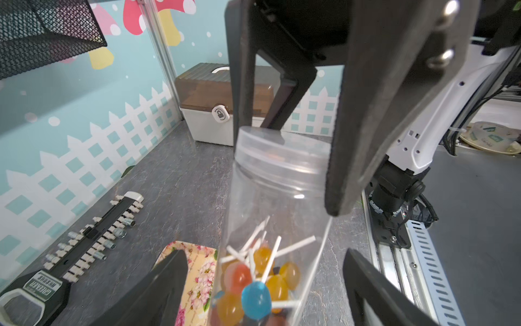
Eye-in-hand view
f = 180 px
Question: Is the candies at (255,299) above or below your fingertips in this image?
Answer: The candies at (255,299) appears below the fingertips in the image.

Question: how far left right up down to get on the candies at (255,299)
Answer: The lateral and vertical move bringing the gripper in line with the candies at (255,299) is 0.004m to the left and 0.010m down.

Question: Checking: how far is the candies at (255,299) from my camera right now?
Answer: The candies at (255,299) is at a depth of 0.089m.

